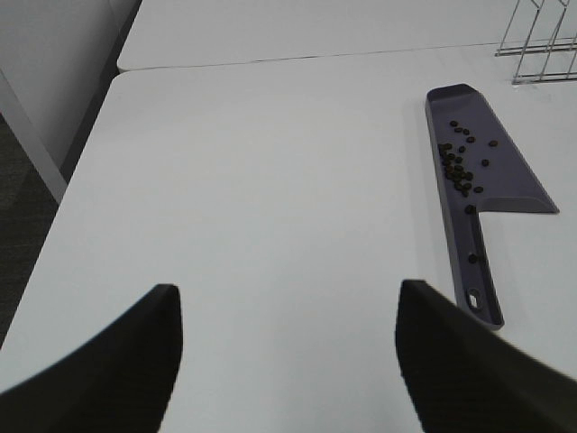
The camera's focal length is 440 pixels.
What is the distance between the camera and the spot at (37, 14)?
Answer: 65.0 centimetres
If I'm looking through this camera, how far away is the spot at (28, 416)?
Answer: 6.4 centimetres
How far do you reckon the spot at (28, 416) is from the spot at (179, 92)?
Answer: 61.7 centimetres
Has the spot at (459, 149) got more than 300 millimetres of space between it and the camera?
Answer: yes
